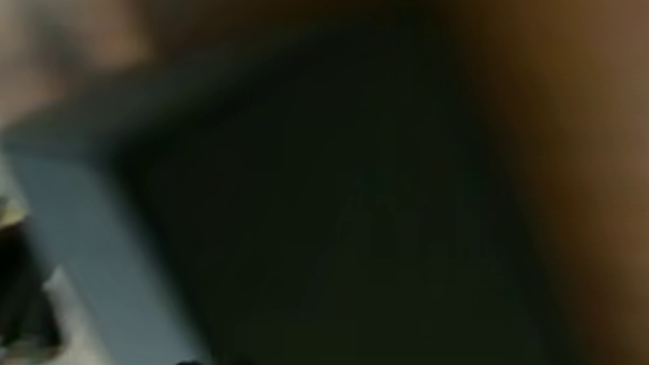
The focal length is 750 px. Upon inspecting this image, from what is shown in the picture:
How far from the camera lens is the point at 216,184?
0.129 metres

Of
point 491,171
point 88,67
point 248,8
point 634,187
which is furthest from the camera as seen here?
point 88,67

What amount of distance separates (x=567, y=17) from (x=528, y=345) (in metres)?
0.074

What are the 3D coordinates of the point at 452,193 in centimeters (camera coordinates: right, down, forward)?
(2.6, 0.2, 16.4)

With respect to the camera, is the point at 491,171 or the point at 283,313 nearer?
the point at 283,313

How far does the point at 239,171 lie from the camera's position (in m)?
0.131

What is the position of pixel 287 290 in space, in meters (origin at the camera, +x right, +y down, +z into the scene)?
(-0.007, 0.019, 0.135)

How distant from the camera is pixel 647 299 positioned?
16.5 centimetres

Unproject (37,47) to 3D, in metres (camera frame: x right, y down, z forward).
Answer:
(-0.206, -0.097, 0.507)

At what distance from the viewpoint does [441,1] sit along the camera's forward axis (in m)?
0.165

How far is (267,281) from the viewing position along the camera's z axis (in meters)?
0.133

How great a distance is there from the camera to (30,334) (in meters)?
0.424

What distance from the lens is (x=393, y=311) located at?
15.0 cm

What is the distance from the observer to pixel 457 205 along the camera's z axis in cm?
16.4

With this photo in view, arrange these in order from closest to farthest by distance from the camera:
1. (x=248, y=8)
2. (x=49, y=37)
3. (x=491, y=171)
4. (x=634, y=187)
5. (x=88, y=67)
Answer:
(x=634, y=187)
(x=491, y=171)
(x=248, y=8)
(x=88, y=67)
(x=49, y=37)

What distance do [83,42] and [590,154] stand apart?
32.3 cm

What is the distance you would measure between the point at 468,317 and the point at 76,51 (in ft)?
1.094

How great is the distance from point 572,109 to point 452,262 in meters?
0.039

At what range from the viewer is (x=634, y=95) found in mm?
140

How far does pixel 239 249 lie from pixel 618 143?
0.074 m

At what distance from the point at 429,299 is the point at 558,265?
4.0 centimetres

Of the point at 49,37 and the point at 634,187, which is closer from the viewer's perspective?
the point at 634,187

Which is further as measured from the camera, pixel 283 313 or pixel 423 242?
pixel 423 242
